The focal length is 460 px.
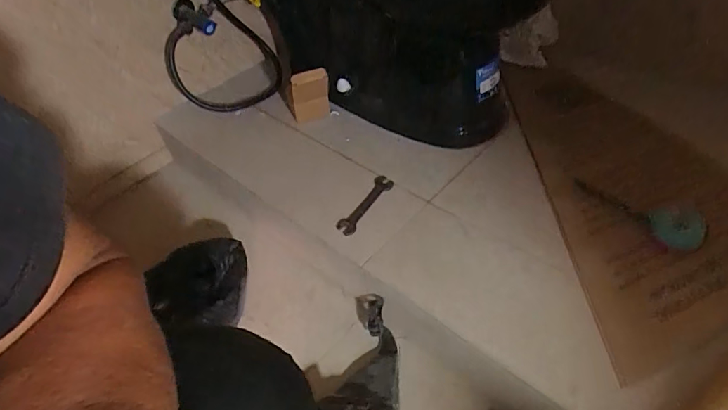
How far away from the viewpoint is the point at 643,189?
0.71 metres

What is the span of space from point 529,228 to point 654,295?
18.2 cm

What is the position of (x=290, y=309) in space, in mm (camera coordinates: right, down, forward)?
(-125, 177, 793)

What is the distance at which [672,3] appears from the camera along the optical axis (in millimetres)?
746

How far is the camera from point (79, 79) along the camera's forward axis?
84.7cm

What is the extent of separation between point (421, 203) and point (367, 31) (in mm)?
369

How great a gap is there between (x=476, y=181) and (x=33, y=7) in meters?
0.79

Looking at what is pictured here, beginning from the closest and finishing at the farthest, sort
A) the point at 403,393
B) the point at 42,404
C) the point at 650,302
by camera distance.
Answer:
the point at 42,404 → the point at 650,302 → the point at 403,393

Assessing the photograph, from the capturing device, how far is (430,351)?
2.211ft

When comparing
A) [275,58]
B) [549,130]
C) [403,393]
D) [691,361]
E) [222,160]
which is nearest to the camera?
[691,361]

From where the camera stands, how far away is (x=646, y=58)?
2.800 feet

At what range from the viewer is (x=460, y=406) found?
652 millimetres

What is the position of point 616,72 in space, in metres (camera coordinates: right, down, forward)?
(0.458, -0.241, 0.840)

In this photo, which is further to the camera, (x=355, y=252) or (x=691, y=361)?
(x=355, y=252)

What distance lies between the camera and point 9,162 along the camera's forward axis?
227 mm

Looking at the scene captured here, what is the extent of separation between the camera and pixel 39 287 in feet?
0.79

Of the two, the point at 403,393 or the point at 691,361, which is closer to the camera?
the point at 691,361

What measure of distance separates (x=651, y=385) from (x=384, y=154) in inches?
20.81

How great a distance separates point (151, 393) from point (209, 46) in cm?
93.0

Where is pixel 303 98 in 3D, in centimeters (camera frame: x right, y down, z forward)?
(-11.9, -21.1, 92.3)

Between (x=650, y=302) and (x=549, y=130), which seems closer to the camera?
(x=650, y=302)

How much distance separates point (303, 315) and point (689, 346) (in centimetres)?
54.2

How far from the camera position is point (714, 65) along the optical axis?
820mm
